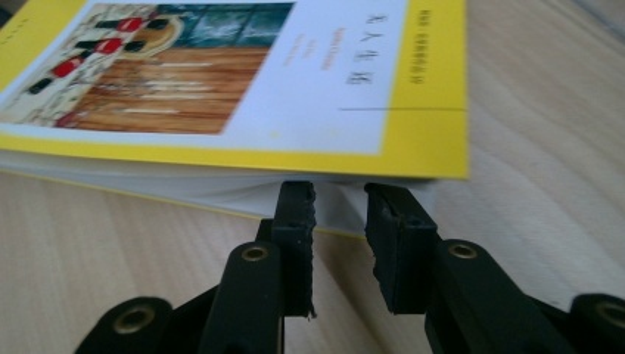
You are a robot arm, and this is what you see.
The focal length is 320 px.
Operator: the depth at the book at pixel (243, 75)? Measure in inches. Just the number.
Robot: 5.0
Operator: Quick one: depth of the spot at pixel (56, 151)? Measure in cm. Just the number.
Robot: 11.9
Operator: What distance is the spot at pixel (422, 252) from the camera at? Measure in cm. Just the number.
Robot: 7.1
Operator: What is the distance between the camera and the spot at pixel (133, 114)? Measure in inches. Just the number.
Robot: 4.9
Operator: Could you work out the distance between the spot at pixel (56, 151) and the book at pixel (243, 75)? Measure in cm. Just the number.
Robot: 7.5
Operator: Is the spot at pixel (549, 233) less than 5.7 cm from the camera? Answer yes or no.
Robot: No.
